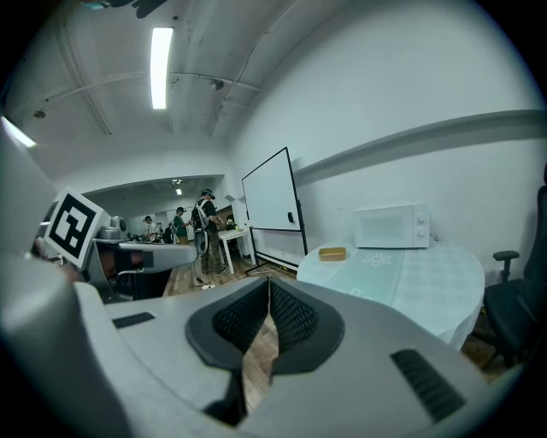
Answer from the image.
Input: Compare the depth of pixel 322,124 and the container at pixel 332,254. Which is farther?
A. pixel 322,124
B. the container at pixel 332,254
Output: A. pixel 322,124
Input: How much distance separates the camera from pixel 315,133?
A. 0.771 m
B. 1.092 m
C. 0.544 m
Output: B. 1.092 m
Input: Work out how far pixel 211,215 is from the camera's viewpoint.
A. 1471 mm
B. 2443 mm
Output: B. 2443 mm
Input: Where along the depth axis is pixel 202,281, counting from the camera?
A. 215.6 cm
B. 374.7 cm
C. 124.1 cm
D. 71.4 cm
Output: A. 215.6 cm
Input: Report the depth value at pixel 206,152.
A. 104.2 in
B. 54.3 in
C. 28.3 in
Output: A. 104.2 in
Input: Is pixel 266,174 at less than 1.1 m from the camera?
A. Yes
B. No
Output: B. No
